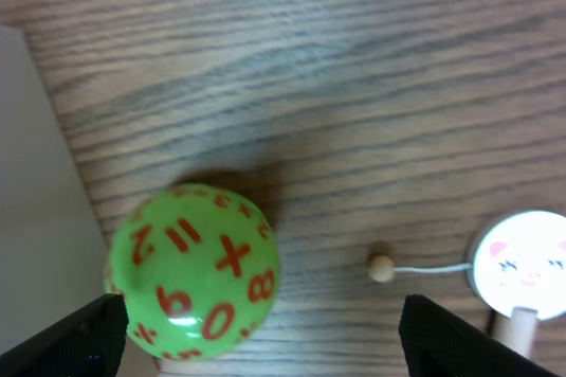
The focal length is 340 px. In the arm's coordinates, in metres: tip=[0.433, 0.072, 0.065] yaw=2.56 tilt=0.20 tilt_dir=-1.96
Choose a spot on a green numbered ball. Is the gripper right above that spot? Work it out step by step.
Green numbered ball: pixel (194, 265)
Going straight down, the gripper lands at: (260, 280)
Offset right in the picture: about -0.021 m
Offset up in the picture: about 0.008 m
Picture right, in the arm's axes = (cos(yaw), sin(yaw)) = (cos(2.56), sin(2.56)) = (-0.836, 0.549)
Picture up, in the arm's axes = (-sin(yaw), cos(yaw)) = (-0.549, -0.836)
Move = offset right * picture right + offset up * picture up = -0.021 * (-0.836, 0.549) + 0.008 * (-0.549, -0.836) = (0.013, -0.018) m
Goal = tip + move = (0.433, 0.072) + (0.013, -0.018) = (0.446, 0.054) m
Length of the move = sqrt(0.013^2 + (-0.018)^2) = 0.022 m
Lined up (within 0.02 m)? 0.022 >= 0.02, so no
